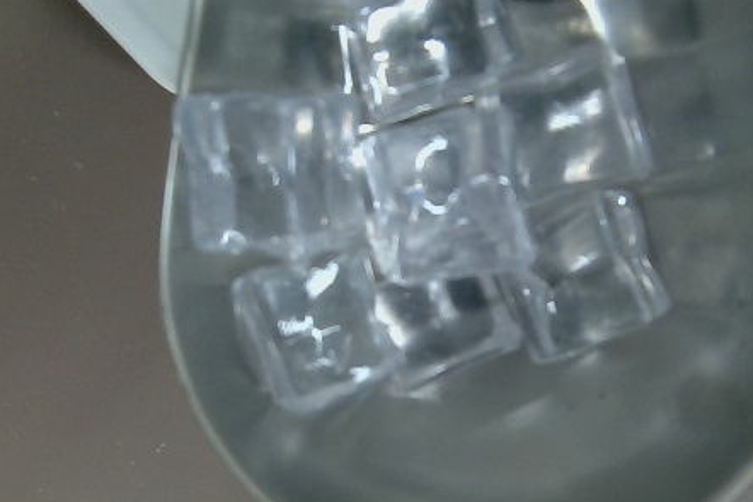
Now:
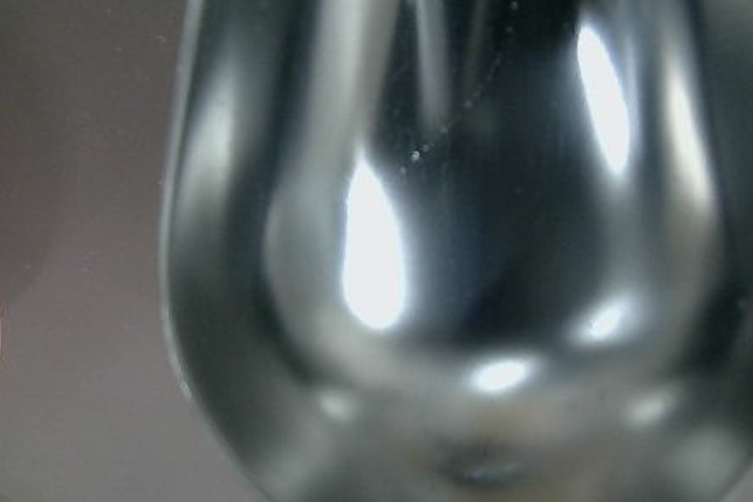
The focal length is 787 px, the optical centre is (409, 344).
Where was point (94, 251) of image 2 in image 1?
[4, 402]
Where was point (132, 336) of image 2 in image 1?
[45, 501]
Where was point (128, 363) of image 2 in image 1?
out of view
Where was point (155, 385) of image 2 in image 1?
out of view
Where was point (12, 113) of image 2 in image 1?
out of view
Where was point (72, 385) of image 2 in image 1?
out of view
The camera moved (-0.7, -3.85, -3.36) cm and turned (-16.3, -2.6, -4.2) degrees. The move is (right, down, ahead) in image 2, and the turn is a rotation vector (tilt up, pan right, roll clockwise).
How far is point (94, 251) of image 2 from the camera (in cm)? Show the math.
In image 1: (4, 402)
Lens distortion: small
Without the rotation = (4, 402) rotated by (16.3, 2.6, 4.2) degrees = (44, 148)
Disparity in y = 148 - 251 = -103 px
Pixels from centre = 148 - 344 = -196 px
Depth = (focal length * move down - pixels from centre * move ahead) / disparity = (787 * (-3.85) - (-196) * (-3.36)) / (-103) = (-3029.95 - 658.56) / (-103) = -3688.51 / (-103) = 35.8 cm
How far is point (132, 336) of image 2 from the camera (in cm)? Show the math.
In image 1: (45, 501)
Lens distortion: small
Without the rotation = (45, 501) rotated by (16.3, 2.6, 4.2) degrees = (89, 249)
Disparity in y = 249 - 336 = -87 px
Pixels from centre = 249 - 344 = -95 px
Depth = (focal length * move down - pixels from centre * move ahead) / disparity = (787 * (-3.85) - (-95) * (-3.36)) / (-87) = (-3029.95 - 319.2) / (-87) = -3349.15 / (-87) = 38.5 cm
